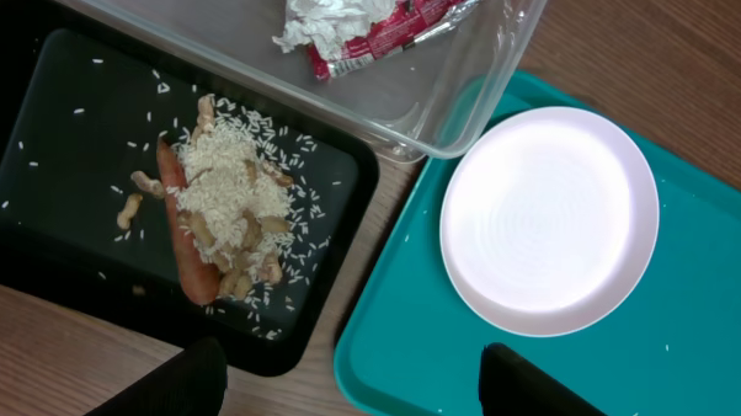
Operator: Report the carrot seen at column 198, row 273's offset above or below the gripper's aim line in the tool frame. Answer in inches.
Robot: 3.7 down
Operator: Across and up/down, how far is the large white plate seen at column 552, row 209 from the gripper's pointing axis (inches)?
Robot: 6.6 to the right, 2.7 down
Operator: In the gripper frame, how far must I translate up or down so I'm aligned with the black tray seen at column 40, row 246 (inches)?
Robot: 3.2 down
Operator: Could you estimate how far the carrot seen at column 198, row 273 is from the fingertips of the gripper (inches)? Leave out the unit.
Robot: 8.9
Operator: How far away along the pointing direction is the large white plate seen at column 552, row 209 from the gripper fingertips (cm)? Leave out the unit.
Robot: 23.5
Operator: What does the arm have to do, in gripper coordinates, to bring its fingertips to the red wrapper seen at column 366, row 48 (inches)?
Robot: 0.3 to the right, 2.2 up, 9.3 forward
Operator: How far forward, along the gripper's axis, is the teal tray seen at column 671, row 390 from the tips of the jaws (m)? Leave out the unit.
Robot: 0.195
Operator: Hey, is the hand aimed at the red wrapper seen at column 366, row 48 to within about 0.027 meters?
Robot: no
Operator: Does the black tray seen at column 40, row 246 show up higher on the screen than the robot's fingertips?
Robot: yes
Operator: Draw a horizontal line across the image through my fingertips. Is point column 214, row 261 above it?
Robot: yes
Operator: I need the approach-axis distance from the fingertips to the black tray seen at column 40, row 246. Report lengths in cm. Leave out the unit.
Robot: 19.0
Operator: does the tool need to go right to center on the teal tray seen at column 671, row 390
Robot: yes
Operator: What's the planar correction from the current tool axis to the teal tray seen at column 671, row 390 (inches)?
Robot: 11.8 to the right, 9.4 down
